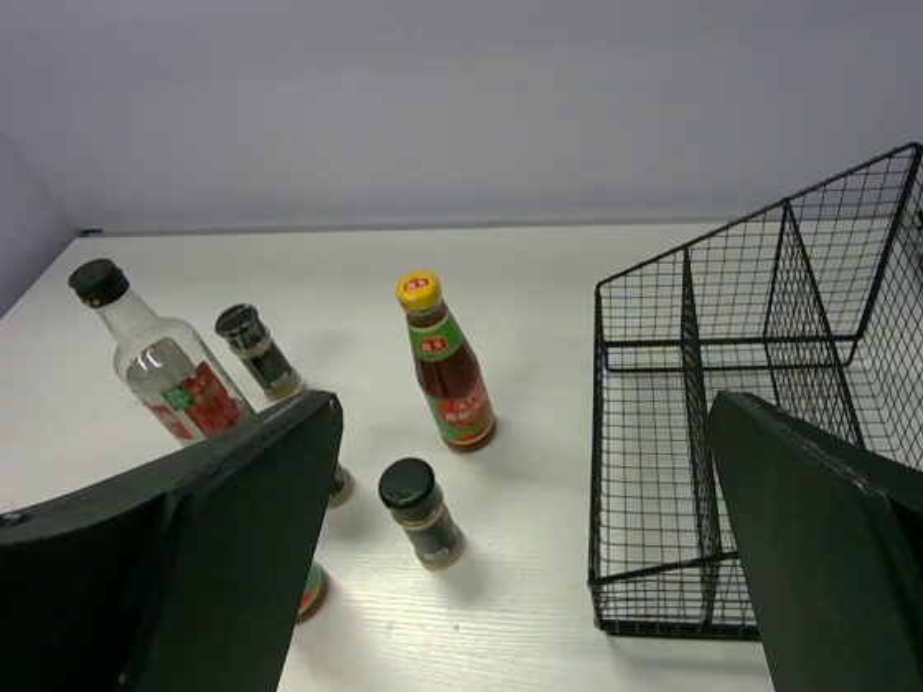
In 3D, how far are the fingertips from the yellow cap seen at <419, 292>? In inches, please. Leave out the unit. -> 12.9
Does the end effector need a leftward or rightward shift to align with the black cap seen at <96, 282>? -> left
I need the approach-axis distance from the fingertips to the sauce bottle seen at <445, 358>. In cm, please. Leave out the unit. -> 22.1
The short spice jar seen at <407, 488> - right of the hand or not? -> nope
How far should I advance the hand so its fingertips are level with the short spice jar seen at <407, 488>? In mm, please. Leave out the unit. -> 122
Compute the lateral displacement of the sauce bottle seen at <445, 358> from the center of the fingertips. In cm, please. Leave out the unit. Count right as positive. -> -6.0
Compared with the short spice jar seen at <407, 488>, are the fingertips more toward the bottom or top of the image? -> top
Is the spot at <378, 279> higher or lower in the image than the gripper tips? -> higher
